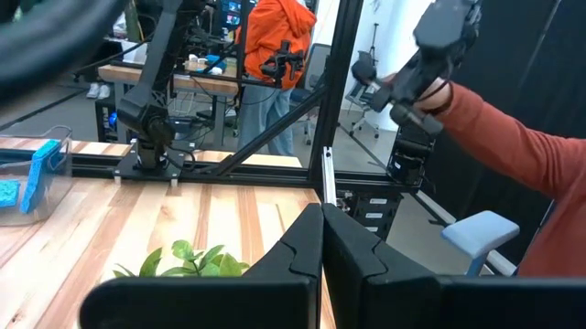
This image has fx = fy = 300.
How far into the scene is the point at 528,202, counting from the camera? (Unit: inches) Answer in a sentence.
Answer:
The estimated depth of the point at 528,202 from the camera is 72.5 in.
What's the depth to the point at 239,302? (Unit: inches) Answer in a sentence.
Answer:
The camera sees the point at 239,302 at a depth of 1.4 in.
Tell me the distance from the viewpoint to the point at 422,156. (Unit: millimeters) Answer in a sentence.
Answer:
The range from the camera to the point at 422,156 is 700 mm.
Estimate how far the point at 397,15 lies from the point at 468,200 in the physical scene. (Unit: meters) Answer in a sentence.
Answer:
From the point at 468,200 to the point at 397,15 it is 2.470 m.
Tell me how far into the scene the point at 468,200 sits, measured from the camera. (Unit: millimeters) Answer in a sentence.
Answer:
The range from the camera to the point at 468,200 is 2222 mm.
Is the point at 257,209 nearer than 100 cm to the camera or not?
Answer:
yep
